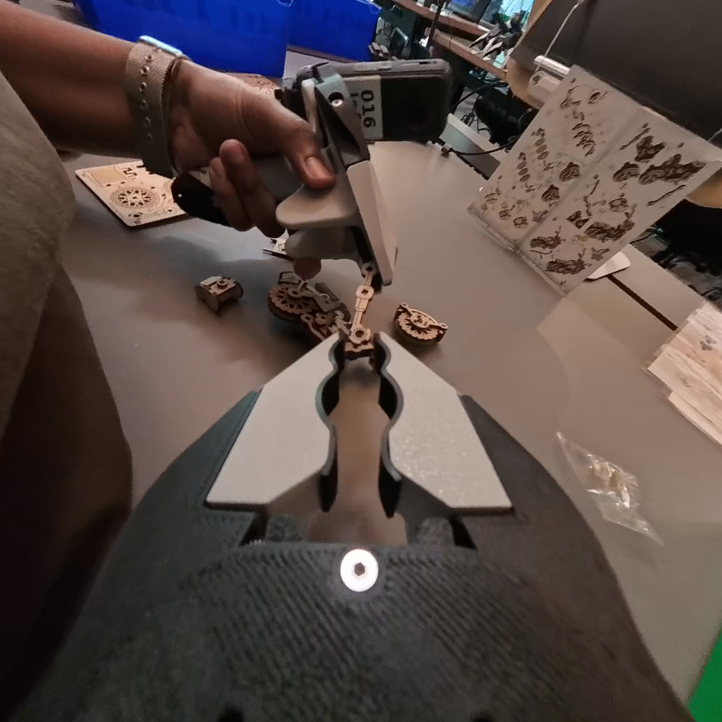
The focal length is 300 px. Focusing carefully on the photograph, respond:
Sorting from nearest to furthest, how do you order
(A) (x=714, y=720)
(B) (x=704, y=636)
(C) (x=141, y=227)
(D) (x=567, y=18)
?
(A) (x=714, y=720), (B) (x=704, y=636), (C) (x=141, y=227), (D) (x=567, y=18)

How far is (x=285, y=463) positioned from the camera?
0.237 ft

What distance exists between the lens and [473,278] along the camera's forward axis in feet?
1.10

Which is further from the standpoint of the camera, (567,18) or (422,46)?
(422,46)

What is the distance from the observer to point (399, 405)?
93mm

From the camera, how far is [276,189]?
19.9 centimetres

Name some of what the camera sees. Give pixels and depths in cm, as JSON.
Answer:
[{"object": "thin link", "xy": [362, 302], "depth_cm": 15.9}, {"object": "small hub", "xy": [357, 346], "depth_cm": 15.0}]

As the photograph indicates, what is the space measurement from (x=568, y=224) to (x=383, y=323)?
0.27 meters

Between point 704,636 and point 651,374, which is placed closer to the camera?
point 704,636

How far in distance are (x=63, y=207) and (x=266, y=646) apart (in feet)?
0.56

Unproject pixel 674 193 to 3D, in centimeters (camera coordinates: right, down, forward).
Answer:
(30.0, -16.1, 29.1)

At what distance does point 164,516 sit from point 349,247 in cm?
16.8

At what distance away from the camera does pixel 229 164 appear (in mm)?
183

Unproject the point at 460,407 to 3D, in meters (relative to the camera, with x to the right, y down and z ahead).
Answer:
(0.029, 0.014, 0.089)

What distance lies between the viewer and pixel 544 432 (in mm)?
234

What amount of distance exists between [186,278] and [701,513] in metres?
0.43

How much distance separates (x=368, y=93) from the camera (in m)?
0.21

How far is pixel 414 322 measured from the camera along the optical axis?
0.786 feet
